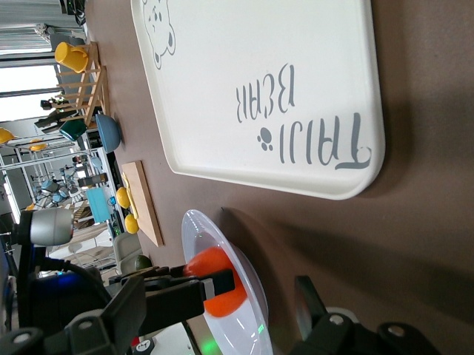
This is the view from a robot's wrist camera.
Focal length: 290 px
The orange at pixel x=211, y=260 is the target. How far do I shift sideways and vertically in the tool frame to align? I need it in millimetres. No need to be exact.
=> Left by 18 mm and down by 49 mm
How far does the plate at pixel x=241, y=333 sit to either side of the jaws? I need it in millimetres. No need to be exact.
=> Right by 15 mm
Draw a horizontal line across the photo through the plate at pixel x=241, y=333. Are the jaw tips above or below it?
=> Above
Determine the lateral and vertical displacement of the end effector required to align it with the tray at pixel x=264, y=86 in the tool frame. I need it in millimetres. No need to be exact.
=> Right by 30 mm and up by 122 mm
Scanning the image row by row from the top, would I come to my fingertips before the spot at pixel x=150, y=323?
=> Yes
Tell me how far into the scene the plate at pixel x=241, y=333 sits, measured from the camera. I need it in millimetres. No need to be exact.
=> 362 mm
